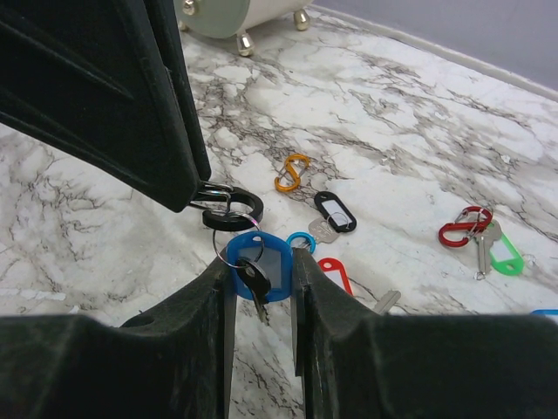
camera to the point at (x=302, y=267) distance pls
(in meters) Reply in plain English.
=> 0.114 m or so.
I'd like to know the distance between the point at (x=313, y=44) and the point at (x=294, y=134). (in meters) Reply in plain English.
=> 0.235 m
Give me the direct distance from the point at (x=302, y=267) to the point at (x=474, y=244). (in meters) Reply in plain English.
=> Roughly 0.208 m in a straight line.
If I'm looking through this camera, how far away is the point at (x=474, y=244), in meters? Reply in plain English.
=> About 0.265 m from the camera.
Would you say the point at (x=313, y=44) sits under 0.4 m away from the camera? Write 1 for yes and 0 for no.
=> 0
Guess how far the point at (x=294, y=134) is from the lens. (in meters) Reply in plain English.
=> 0.367 m or so.
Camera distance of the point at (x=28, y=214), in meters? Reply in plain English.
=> Roughly 0.299 m from the viewpoint.
